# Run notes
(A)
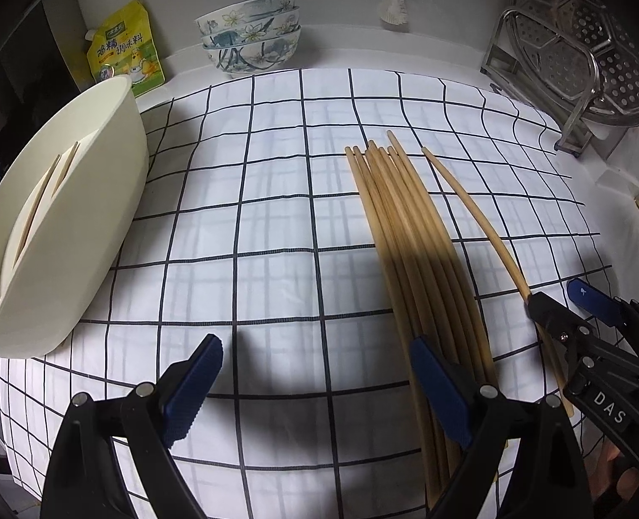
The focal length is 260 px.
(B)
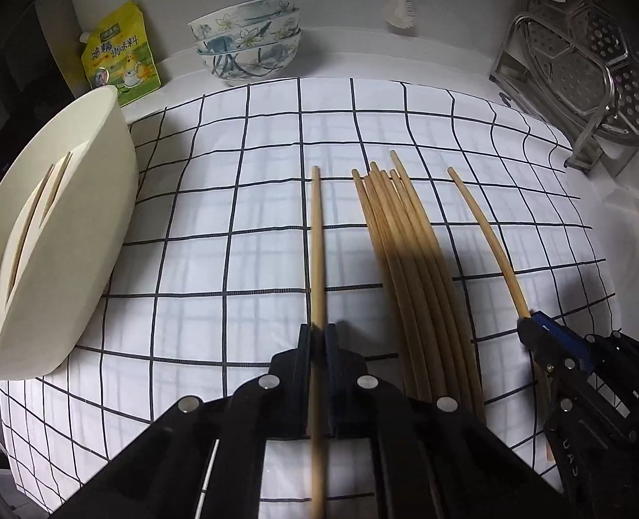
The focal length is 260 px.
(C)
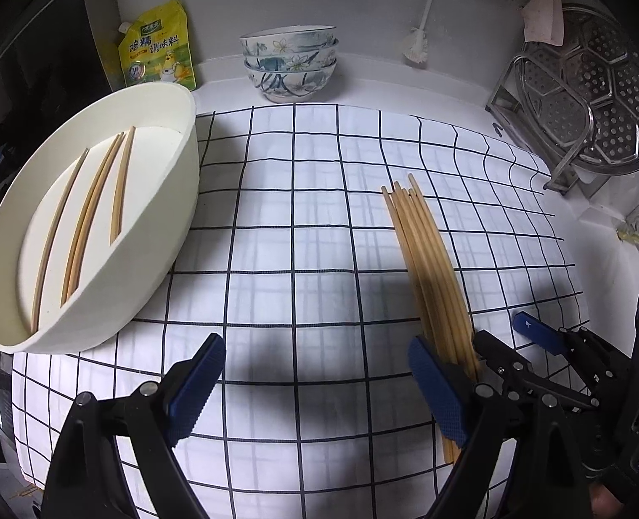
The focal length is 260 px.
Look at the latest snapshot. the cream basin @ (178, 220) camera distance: 15.4 centimeters
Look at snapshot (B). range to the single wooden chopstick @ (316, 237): 15.1 centimeters
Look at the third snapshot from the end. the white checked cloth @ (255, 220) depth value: 15.6 centimeters
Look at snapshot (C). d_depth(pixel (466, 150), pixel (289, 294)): 7.9 centimeters
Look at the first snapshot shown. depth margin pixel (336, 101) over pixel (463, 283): 7.4 centimeters
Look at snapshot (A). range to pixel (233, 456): 9.6 centimeters
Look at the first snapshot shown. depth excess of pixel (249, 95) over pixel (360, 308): 7.3 centimeters
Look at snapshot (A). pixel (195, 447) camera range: 9.7 centimeters
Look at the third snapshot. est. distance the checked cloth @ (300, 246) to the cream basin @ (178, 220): 9.2 centimeters
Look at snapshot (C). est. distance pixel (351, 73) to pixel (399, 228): 31.5 centimeters
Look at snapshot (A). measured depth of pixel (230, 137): 19.2 centimeters
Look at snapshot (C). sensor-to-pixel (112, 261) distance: 9.9 centimeters
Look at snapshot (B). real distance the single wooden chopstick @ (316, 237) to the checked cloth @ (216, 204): 7.4 centimeters
